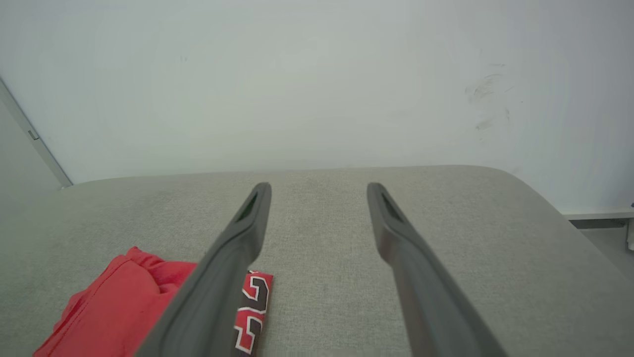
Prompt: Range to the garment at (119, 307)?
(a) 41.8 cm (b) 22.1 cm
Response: b

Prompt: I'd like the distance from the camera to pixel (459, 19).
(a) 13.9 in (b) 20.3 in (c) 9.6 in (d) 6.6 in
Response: b

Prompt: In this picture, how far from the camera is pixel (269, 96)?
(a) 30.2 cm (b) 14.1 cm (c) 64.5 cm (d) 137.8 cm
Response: c

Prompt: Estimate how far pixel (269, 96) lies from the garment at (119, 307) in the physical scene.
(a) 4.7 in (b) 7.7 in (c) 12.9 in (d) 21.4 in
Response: d

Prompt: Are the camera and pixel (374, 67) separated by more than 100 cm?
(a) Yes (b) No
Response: b

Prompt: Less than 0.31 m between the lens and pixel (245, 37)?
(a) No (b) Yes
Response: a

